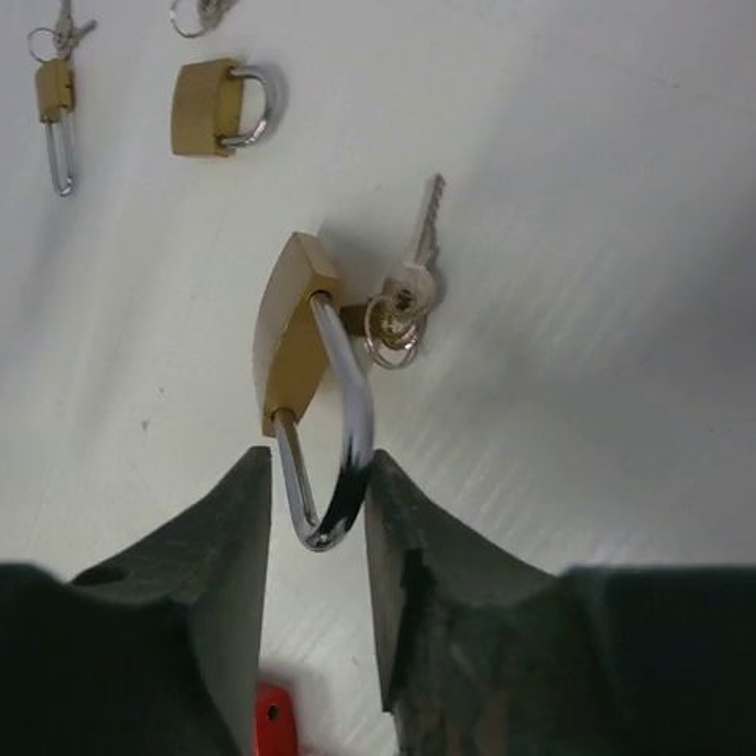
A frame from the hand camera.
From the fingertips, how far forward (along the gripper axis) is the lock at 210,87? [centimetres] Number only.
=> 17
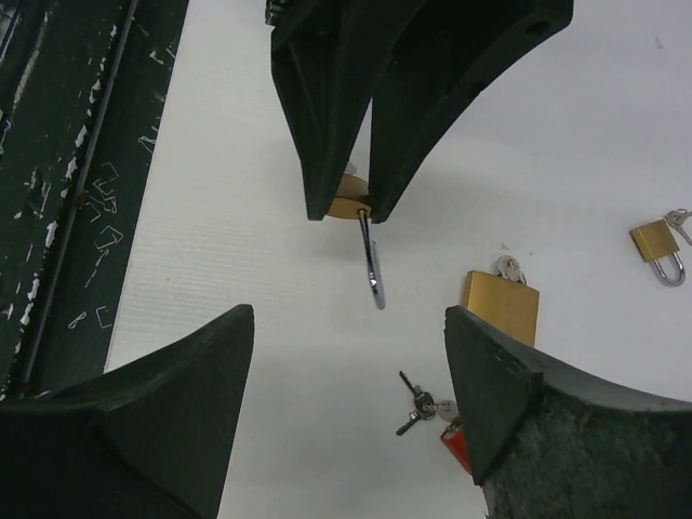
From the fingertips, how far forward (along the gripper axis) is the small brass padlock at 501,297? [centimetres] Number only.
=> 9
